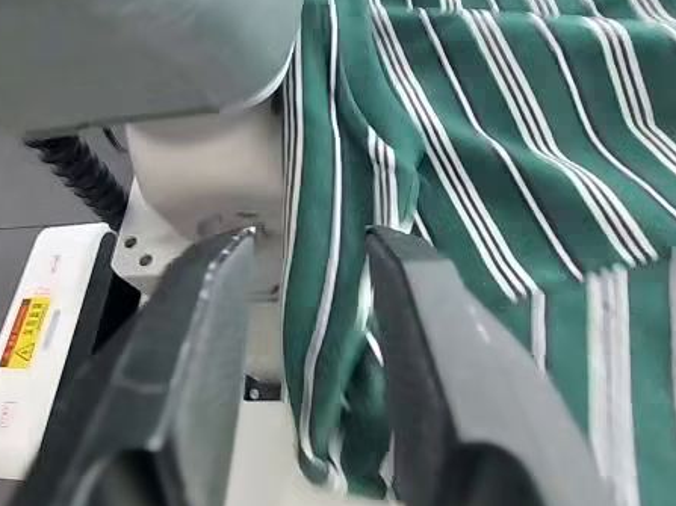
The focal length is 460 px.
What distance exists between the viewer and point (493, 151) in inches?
6.81

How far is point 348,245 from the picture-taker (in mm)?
160

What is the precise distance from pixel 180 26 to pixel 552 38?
0.150 m

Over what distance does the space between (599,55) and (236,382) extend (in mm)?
179

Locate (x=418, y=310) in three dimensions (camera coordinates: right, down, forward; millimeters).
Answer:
(12, 8, 69)

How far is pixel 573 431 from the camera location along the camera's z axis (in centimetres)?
6.0

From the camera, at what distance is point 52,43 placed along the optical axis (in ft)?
0.272

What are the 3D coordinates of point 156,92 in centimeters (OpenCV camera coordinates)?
(-4.3, -3.8, 10.4)

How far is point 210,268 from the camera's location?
8.0 cm

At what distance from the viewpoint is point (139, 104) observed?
0.356 feet

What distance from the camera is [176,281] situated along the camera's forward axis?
74mm

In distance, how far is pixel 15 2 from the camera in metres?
0.073

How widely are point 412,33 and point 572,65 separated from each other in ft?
0.205

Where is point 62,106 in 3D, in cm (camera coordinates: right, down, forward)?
(-6.8, -3.6, 10.6)

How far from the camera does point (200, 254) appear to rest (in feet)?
0.286

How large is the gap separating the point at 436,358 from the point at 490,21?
0.168m
